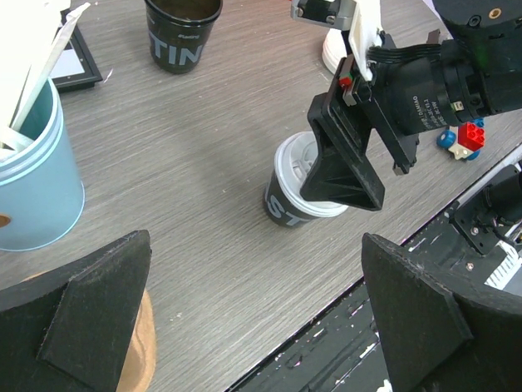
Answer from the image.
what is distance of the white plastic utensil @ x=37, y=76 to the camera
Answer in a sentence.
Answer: Relative to the camera, the white plastic utensil @ x=37, y=76 sits at a depth of 23.3 cm.
